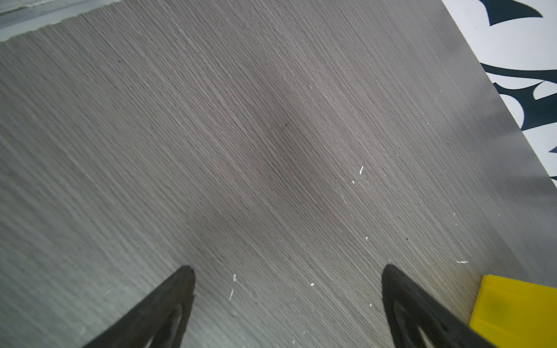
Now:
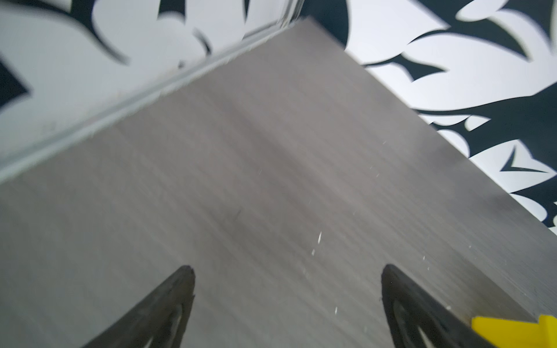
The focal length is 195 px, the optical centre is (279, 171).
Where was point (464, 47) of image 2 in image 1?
out of view
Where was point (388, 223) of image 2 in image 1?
[429, 173]
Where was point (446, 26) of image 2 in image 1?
out of view
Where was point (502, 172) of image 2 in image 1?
[549, 153]
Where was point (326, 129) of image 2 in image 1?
[384, 59]
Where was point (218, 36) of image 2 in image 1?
out of view
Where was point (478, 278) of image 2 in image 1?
[498, 244]
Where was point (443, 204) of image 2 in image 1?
[485, 170]
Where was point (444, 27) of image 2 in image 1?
out of view
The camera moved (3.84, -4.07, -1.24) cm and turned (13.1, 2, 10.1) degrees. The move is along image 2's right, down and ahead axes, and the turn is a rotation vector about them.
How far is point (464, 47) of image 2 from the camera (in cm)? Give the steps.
Same point in image 1: out of view, so can't triangulate
Depth ≈ 36.8 cm
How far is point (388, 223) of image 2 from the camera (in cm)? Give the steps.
Same point in image 1: (429, 173)
Lens distortion: small
Without the rotation = (429, 173) rotated by (-13.1, -2, -10.1) degrees = (422, 192)
Parallax in x = 422 − 388 = 34 px
Pixels from centre = 422 − 279 = 143 px
Depth = (focal length × move right − pixels from centre × move ahead) ÷ parallax = (195 × 3.84 − 143 × (-1.24)) ÷ 34 = (748.8 − (-177.32)) ÷ 34 = 926.12 ÷ 34 = 27.2 cm
